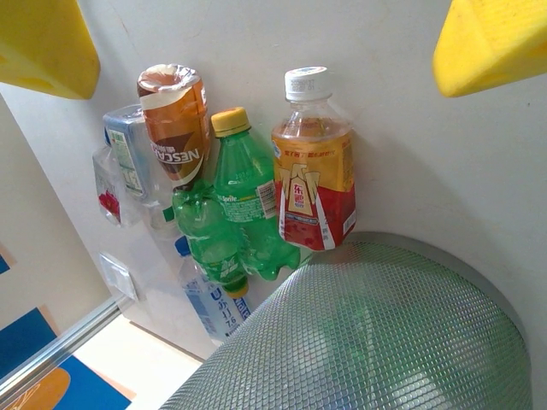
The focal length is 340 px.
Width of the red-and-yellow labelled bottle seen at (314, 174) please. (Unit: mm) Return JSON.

{"value_mm": 56}

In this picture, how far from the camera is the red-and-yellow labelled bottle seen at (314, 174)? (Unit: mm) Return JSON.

{"value_mm": 233}

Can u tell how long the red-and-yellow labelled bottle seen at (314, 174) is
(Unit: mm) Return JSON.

{"value_mm": 135}

